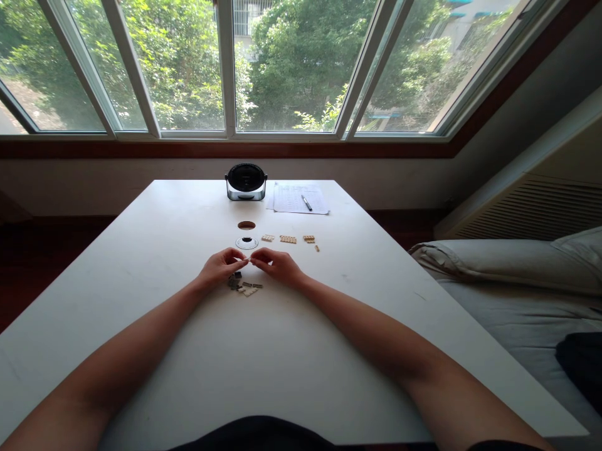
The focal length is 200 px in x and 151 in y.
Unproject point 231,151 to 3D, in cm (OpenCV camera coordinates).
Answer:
(-50.0, -71.8, 133.1)

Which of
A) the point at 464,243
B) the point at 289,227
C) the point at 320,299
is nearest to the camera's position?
the point at 320,299

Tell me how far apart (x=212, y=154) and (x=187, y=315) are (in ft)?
4.749

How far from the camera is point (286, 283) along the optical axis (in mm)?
436

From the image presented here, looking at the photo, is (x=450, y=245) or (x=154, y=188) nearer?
(x=154, y=188)

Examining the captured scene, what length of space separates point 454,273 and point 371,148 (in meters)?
1.156

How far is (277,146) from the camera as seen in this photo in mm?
1372

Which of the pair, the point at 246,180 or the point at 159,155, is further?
the point at 159,155

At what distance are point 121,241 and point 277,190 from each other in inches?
25.81

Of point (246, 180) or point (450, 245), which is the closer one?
point (246, 180)

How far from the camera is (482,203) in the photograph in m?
1.862

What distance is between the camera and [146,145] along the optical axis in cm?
106.5

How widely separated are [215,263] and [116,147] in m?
1.429

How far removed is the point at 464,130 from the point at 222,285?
2046mm

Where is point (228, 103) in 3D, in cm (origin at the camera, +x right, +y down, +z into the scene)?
(-39.7, -90.5, 101.2)

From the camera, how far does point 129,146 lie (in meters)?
1.043

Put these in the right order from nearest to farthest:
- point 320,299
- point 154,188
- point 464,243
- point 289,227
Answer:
point 320,299, point 289,227, point 154,188, point 464,243

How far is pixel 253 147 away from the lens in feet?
4.421

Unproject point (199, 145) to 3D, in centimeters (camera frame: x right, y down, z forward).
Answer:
(-67.9, -71.8, 118.6)

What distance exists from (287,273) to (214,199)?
0.559 meters

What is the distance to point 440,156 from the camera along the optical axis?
1.861m

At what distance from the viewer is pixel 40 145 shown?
83.9 cm

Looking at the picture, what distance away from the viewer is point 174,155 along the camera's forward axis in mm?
1243
